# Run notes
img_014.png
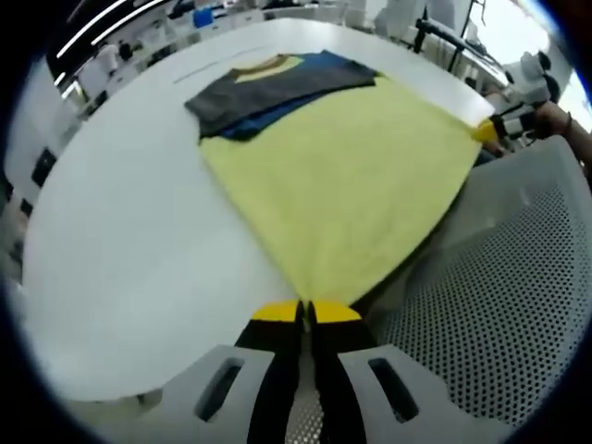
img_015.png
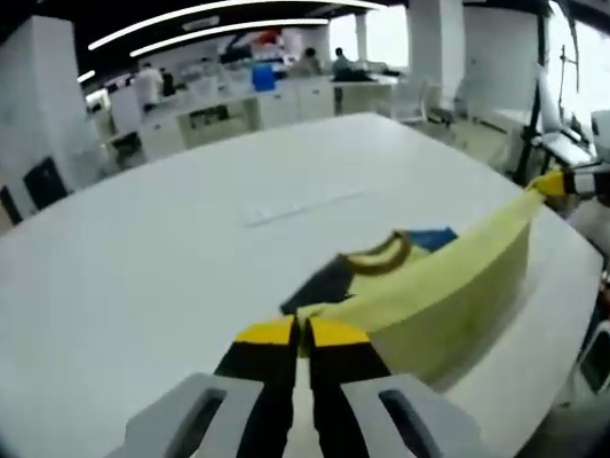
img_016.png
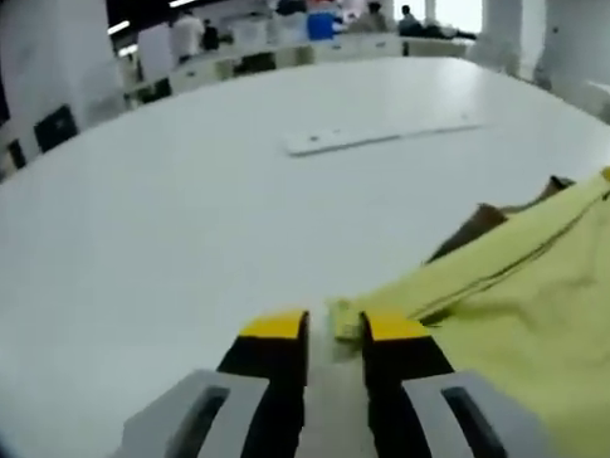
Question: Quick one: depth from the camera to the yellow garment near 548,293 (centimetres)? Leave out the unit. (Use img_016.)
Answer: 10.4

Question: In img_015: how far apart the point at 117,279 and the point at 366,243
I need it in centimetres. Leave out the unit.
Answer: 47.9

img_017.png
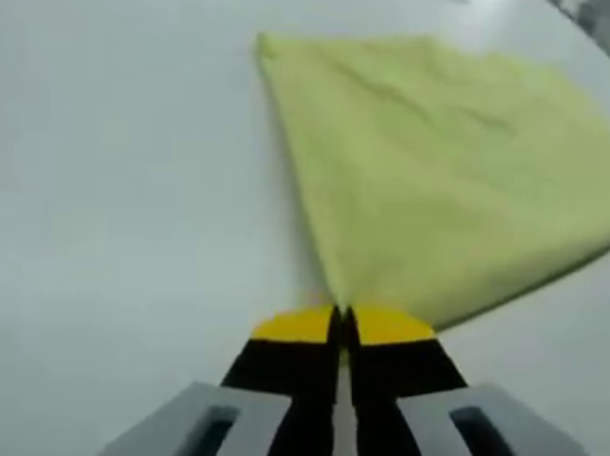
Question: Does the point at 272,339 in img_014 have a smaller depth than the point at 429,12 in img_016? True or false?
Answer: true

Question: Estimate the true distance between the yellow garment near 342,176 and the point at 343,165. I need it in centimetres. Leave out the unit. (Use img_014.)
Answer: 1.4

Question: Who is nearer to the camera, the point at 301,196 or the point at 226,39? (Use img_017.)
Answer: point at 301,196

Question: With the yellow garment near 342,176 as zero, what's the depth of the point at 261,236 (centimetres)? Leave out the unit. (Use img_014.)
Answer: -2.4

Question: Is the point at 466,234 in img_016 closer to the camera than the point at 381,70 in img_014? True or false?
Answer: true

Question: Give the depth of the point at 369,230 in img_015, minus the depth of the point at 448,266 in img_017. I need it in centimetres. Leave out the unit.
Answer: 29.1

